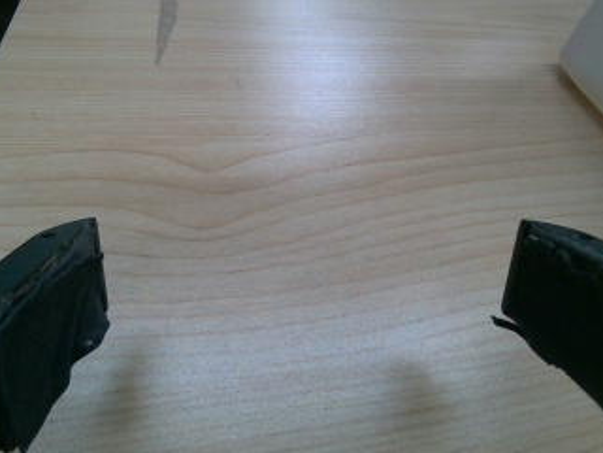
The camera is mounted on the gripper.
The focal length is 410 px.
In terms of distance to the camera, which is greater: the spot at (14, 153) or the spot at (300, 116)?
The spot at (300, 116)
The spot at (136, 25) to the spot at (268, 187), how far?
Around 0.117 metres
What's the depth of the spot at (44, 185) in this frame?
Around 0.126 metres
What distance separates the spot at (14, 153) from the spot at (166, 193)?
Around 0.057 metres
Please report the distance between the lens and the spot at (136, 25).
Around 0.188 metres
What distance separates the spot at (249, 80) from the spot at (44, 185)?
Around 0.093 metres
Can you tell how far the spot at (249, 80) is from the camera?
Around 0.175 metres
